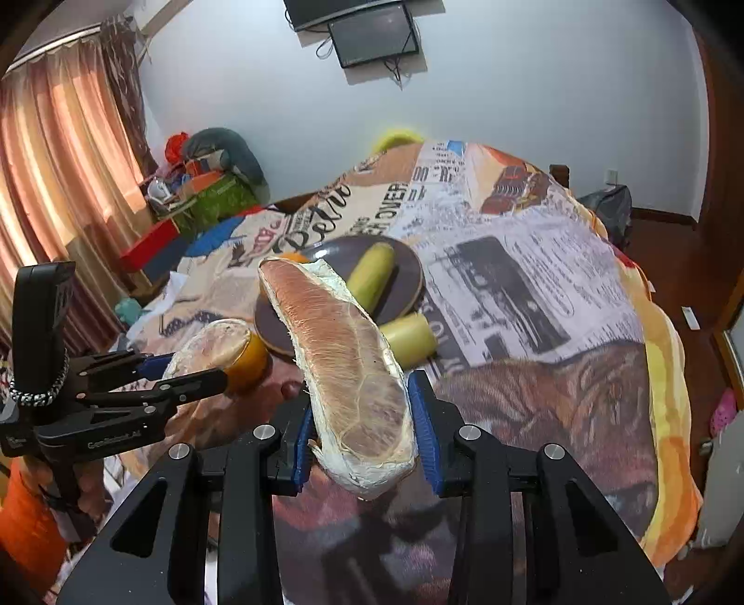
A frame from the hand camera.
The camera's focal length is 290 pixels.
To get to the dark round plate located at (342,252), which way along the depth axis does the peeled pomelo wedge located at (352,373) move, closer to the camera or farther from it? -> farther
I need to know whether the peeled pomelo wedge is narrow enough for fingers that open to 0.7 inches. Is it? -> no
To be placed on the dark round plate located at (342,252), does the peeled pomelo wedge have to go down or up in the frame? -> up
